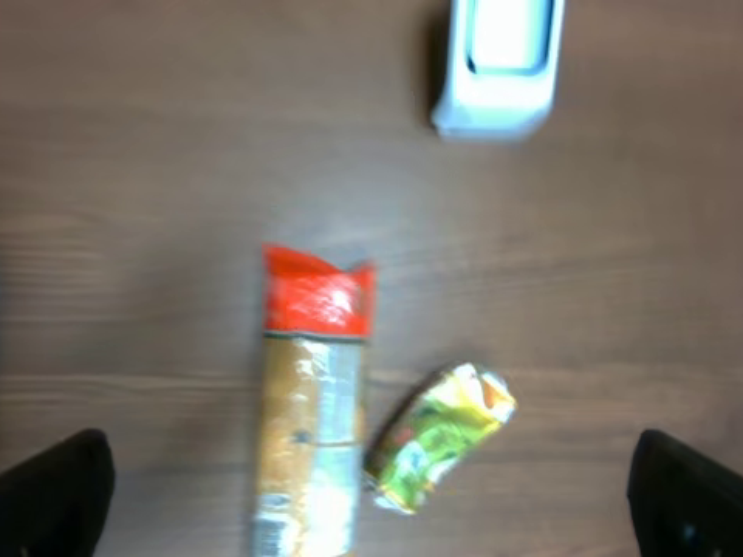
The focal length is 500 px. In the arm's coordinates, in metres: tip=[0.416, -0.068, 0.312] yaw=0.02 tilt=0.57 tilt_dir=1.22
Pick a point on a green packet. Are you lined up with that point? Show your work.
Green packet: at (458, 410)
Going straight down, the gripper lands at: (273, 350)
Error right in the picture ≈ 0.146 m
Error up in the picture ≈ -0.047 m
Picture right, in the arm's axes = (cos(yaw), sin(yaw)) = (cos(0.02), sin(0.02)) = (1.000, 0.020)
Picture up, in the arm's axes = (-sin(yaw), cos(yaw)) = (-0.020, 1.000)
Move = error right * picture right + error up * picture up = 0.146 * (1.000, 0.020) + (-0.047) * (-0.020, 1.000) = (0.147, -0.044) m
Goal = tip + move = (0.416, -0.068) + (0.147, -0.044) = (0.563, -0.112) m
Length of the move = sqrt(0.147^2 + (-0.044)^2) = 0.153 m
Lined up (within 0.02 m)? 0.153 >= 0.02, so no
